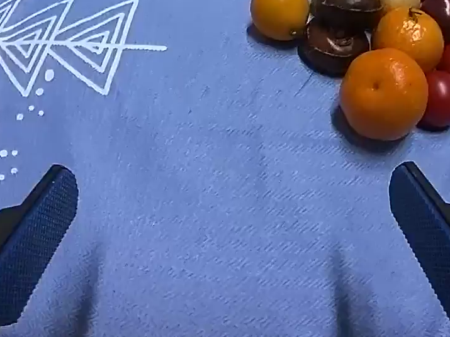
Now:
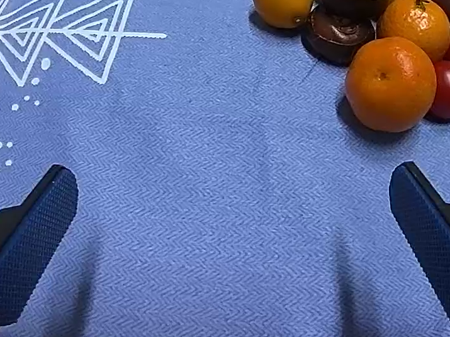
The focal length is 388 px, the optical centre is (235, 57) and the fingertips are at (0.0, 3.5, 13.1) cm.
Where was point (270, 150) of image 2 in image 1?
[268, 159]
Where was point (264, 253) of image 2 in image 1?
[261, 258]
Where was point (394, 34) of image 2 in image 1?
[388, 45]
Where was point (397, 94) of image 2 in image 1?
[390, 104]
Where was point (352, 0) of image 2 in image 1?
[346, 13]
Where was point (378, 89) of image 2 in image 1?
[371, 99]
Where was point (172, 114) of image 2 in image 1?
[172, 124]
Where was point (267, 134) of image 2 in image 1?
[265, 144]
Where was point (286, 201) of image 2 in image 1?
[283, 208]
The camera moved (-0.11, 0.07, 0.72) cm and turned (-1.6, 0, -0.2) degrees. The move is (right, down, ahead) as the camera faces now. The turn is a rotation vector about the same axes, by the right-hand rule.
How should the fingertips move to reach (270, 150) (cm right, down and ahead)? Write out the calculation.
Same point in image 1: (268, 159)
Lens distortion: small
Without the rotation = (268, 159) rotated by (1.6, 0, 0.2) degrees = (267, 148)
Disparity in x = 267 − 270 = -3 px, too small to triangulate
Depth by eye ≈ 18.7 cm
Right of the camera = (x − centre x) × depth / focal length = (270 − 235) × 18.7 / 388 = 1.7 cm
Down from the camera = (y − centre y) × depth / focal length = (150 − 57) × 18.7 / 388 = 4.5 cm
Offset = (right, down, depth) − fingertips = (1.7, 4.5, 18.7) − (0.0, 3.5, 13.1) = (1.7, 1.0, 5.6) cm
Would closing now pinch that exact spot? no
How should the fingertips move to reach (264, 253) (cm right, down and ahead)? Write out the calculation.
Same point in image 1: (261, 258)
Lens distortion: too large to triangulate
Depth by eye ≈ 15.3 cm
Right of the camera ≈ 1.3 cm
Down from the camera ≈ 8.5 cm
Offset = (right, down, depth) − fingertips = (1.3, 8.5, 15.3) − (0.0, 3.5, 13.1) = (1.3, 5.0, 2.2) cm
Would closing now pinch that exact spot? no
